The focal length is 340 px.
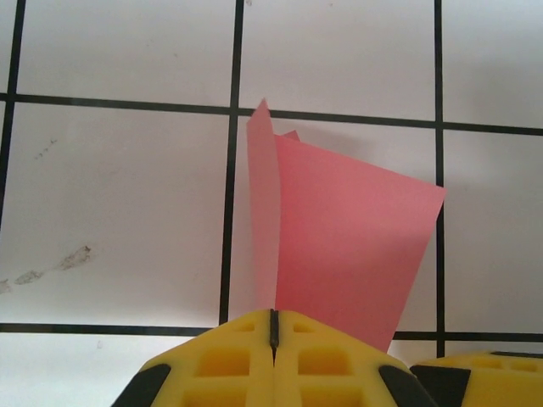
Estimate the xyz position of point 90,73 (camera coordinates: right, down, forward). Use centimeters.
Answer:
(-8.2, -6.1, 15.3)

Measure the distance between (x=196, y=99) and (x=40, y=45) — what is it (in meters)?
0.075

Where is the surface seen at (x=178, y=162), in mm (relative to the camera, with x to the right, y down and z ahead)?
(-41, -20, 152)

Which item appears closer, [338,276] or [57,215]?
[338,276]

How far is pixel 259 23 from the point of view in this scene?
16.1cm

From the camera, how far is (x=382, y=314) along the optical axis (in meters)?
0.124

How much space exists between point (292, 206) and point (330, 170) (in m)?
0.020

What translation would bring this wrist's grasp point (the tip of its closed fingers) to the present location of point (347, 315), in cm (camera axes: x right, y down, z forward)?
(2.8, 0.7, 3.2)

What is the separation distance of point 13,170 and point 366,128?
0.531 ft

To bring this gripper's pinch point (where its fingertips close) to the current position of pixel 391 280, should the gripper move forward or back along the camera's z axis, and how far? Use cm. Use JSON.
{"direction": "forward", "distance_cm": 3.1}

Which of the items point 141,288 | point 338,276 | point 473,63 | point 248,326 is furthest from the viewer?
point 473,63

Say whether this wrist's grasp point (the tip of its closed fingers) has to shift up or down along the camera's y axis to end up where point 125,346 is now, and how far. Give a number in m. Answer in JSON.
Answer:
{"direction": "down", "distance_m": 0.027}

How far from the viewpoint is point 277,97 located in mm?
158

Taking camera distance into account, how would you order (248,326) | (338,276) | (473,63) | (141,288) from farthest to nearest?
(473,63)
(141,288)
(338,276)
(248,326)

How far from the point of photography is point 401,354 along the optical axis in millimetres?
152

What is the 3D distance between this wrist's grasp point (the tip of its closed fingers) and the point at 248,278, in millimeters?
58

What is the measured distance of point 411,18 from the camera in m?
0.167

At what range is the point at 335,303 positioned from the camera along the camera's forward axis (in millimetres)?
126

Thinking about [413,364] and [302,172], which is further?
[413,364]

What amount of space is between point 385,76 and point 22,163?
6.80 inches

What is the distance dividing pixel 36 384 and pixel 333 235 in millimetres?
139

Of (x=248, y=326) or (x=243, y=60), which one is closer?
(x=248, y=326)

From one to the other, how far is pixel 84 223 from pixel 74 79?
2.61 inches

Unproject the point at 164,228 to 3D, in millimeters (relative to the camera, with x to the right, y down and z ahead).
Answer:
(-47, 10, 149)

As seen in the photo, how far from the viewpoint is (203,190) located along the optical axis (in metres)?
0.152

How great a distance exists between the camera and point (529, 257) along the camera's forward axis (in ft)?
0.527

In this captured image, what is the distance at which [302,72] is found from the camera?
0.160 metres
